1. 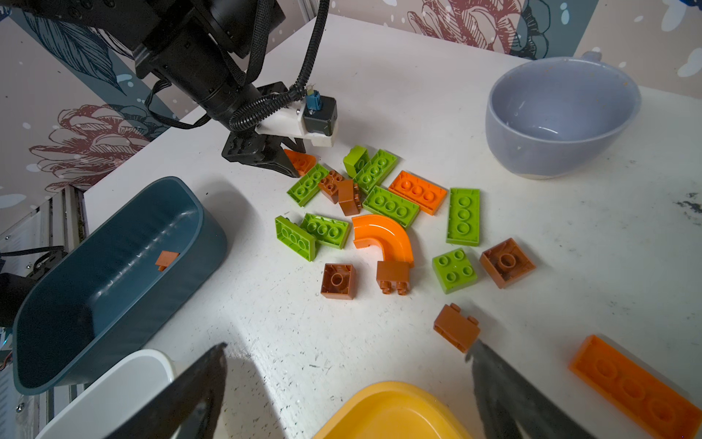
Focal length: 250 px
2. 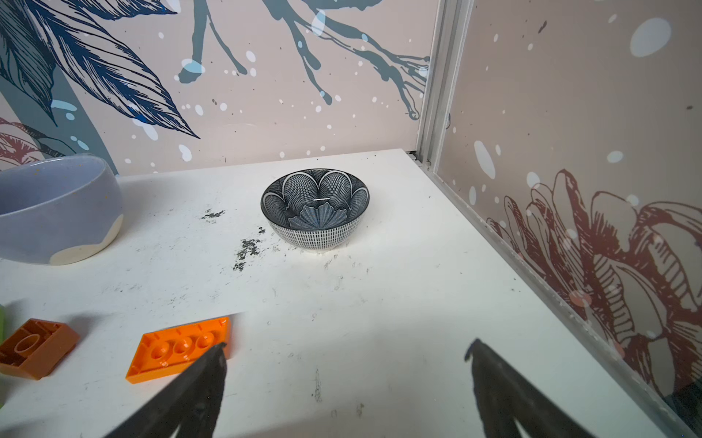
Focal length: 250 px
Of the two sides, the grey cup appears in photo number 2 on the left.
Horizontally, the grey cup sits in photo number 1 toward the right.
